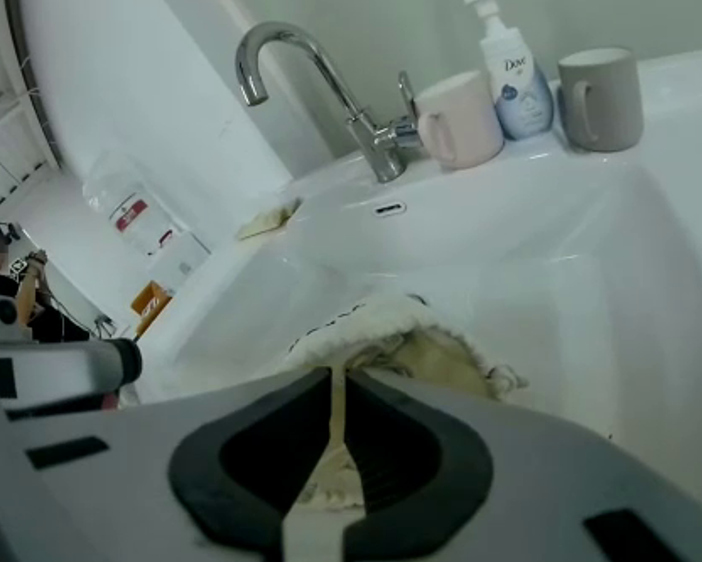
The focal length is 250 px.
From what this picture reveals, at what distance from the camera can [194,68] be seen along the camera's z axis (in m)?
0.383

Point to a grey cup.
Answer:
(603, 102)

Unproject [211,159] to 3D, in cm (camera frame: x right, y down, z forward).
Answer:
(-40.3, -34.4, 62.2)

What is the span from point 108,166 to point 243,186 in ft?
3.286

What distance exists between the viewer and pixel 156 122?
1.965 ft

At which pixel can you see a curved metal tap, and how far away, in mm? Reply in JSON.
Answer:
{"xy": [331, 75], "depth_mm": 260}

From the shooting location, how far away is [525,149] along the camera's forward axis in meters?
0.226

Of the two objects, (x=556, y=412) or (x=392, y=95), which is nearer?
(x=556, y=412)

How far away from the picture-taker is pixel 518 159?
22.7cm

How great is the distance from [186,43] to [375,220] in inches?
21.89

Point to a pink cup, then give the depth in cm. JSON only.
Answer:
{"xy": [461, 118], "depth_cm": 22.1}

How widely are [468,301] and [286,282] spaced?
1.201 feet

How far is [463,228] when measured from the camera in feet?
1.023

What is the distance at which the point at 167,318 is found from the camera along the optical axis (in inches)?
18.97

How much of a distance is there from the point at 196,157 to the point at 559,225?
0.882 metres

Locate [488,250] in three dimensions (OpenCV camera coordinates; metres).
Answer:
(0.181, -0.037, 0.311)

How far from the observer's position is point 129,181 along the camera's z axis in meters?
0.975

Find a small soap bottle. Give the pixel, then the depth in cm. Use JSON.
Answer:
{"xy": [515, 76], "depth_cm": 18.6}

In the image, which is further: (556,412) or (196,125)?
(196,125)

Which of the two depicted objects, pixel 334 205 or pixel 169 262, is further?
pixel 169 262

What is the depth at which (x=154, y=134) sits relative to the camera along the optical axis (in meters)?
0.656
